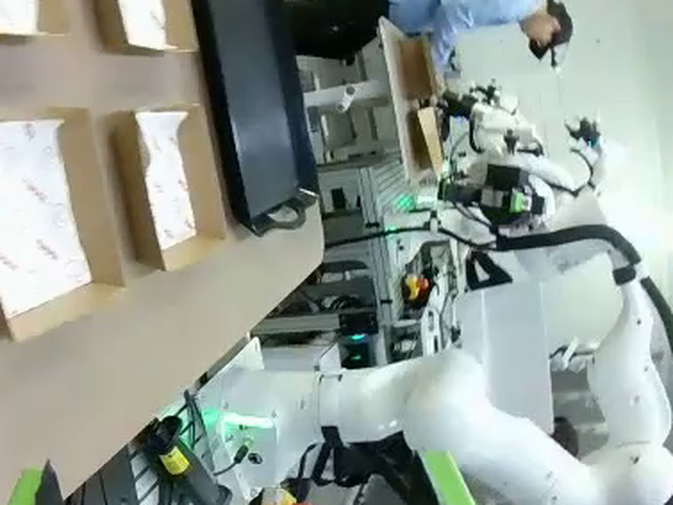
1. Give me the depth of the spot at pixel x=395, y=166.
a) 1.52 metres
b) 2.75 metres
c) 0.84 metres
b
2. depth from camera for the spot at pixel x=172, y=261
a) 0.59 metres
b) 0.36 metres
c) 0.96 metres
a
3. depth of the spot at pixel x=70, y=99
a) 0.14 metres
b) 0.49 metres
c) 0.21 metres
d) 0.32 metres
b
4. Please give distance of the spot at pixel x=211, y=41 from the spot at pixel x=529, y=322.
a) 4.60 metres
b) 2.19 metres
b
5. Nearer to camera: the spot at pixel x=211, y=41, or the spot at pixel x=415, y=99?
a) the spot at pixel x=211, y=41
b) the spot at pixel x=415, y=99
a
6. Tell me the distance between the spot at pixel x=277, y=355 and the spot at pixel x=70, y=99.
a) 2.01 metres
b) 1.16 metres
a
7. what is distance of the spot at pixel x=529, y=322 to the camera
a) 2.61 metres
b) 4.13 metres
a
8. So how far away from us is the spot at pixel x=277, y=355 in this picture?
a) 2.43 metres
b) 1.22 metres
a
